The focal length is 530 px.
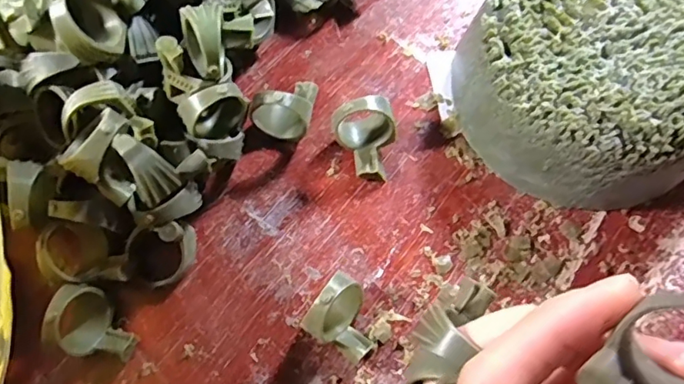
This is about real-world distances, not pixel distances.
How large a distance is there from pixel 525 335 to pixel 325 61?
16.3 cm

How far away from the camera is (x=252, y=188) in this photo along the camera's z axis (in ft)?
0.75

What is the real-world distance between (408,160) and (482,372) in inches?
4.67

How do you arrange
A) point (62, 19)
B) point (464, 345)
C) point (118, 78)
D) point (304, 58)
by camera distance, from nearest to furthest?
point (464, 345) → point (62, 19) → point (118, 78) → point (304, 58)

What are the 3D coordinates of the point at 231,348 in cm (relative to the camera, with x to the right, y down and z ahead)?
(-4.3, 6.1, 20.5)

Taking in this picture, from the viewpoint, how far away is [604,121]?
19.0 cm

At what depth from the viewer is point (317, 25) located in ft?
0.84

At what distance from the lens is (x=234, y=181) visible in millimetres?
229

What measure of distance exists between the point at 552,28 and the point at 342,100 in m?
0.09

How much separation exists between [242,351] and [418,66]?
14.8 centimetres

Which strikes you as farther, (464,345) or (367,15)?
(367,15)

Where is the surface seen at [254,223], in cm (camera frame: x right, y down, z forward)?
(-3.7, 1.3, 22.2)

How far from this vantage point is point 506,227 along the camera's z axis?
22.1 centimetres

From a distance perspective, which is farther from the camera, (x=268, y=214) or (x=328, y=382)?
(x=268, y=214)

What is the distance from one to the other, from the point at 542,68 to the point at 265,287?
136mm

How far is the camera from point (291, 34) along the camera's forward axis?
0.26 m

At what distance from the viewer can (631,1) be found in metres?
0.20

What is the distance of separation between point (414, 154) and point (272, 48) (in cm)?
8.5

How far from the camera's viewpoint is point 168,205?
19.3 centimetres

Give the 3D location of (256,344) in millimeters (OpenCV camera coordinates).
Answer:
(-33, 59, 205)

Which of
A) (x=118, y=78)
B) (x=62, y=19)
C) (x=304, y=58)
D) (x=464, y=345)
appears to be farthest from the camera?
(x=304, y=58)

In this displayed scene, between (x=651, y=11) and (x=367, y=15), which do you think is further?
(x=367, y=15)

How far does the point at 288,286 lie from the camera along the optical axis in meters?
0.21
